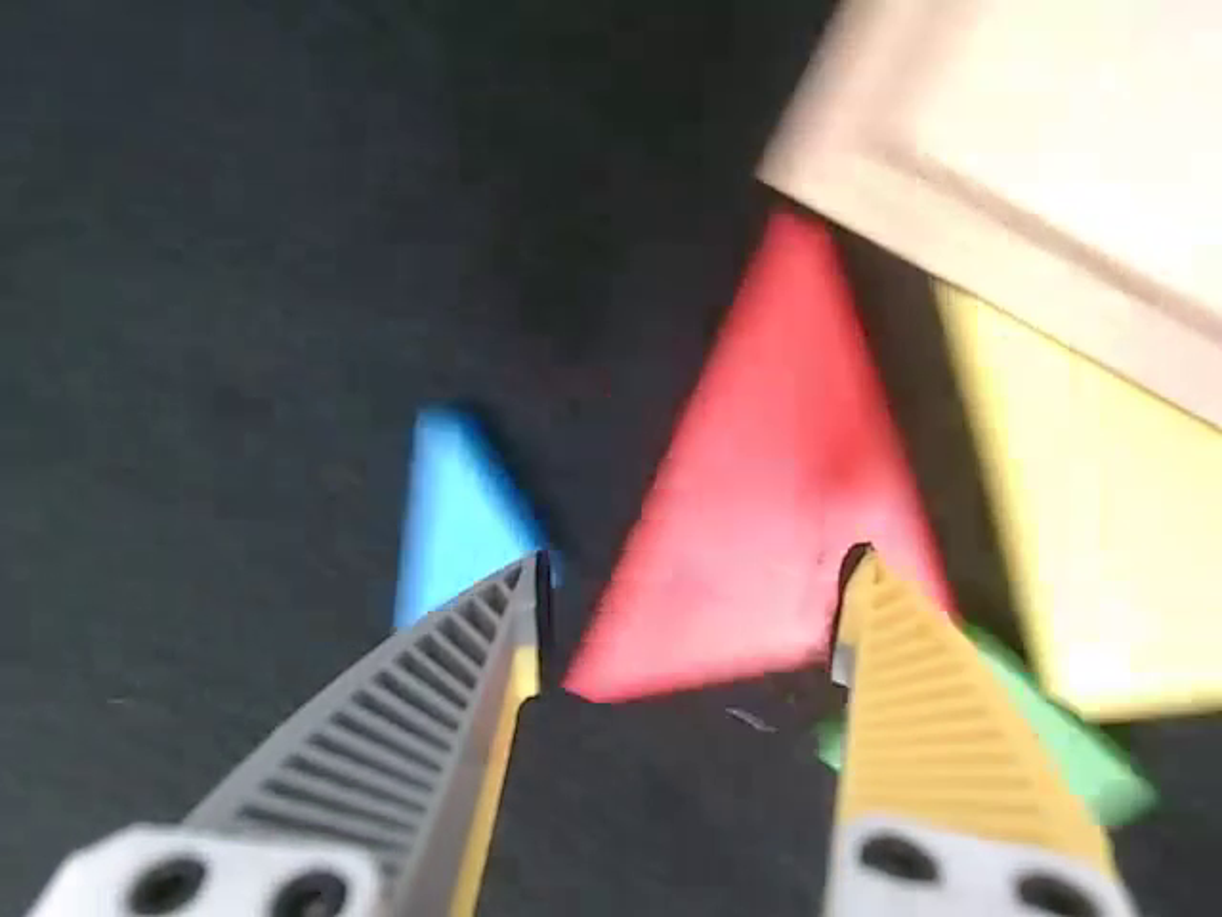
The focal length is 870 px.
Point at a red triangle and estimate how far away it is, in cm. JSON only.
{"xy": [764, 499], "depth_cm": 14.7}
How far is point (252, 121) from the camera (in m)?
0.147
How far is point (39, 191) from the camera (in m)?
0.162
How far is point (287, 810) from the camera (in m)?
0.080
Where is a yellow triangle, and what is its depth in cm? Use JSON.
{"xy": [1070, 518], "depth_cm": 13.4}
